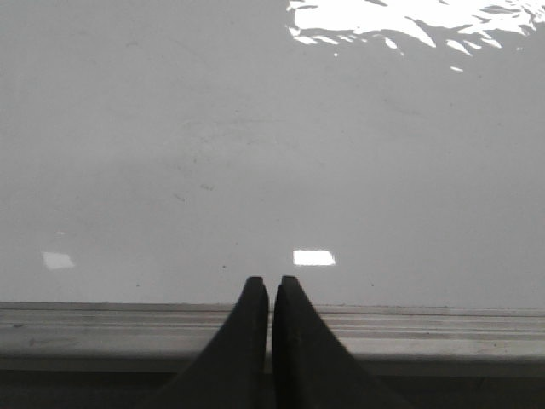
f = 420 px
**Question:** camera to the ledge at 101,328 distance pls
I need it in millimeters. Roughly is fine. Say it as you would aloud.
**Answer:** One hundred sixty-nine millimetres.

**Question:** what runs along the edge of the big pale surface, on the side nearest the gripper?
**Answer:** A pale, ridged rail or ledge runs along that edge of the surface.

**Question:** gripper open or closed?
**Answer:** It looks almost fully closed, with just a narrow gap between the fingertips.

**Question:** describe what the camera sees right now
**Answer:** A smooth, light grey surface fills most of the view, with bright glare at the top right and a couple of smaller light patches lower down. A ridged pale strip crosses near the bottom, with a dark area below it. Two dark gripper fingers point up from the bottom centre, and there are no loose objects on the surface.

